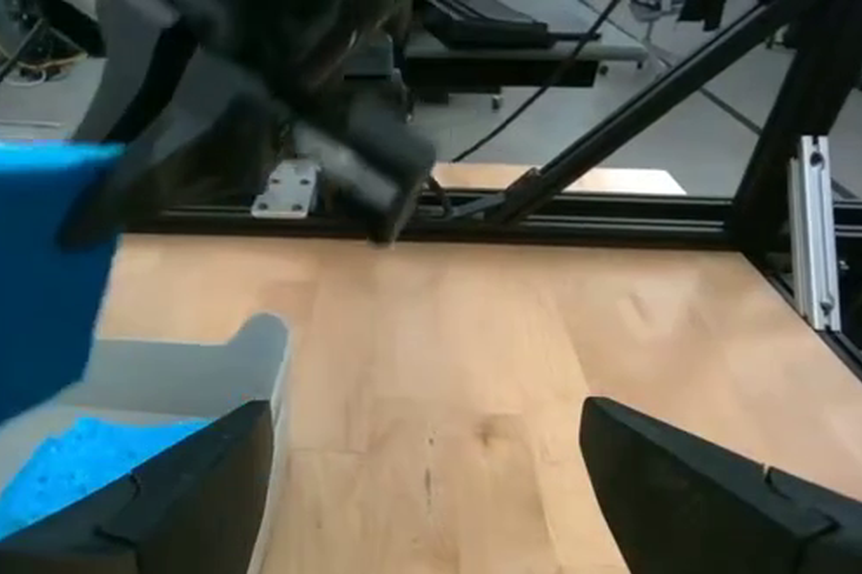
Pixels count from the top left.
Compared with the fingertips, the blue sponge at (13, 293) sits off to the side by 0.120 m left.
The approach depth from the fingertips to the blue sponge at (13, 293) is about 0.066 m.
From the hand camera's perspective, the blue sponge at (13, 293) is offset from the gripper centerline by 0.005 m up.
